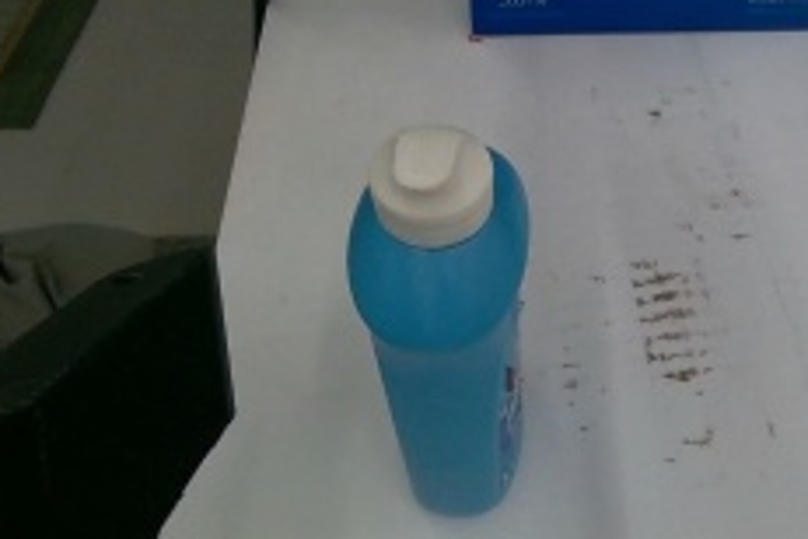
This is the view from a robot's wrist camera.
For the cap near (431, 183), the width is 3.0 centimetres.
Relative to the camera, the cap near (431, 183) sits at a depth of 18.6 centimetres.
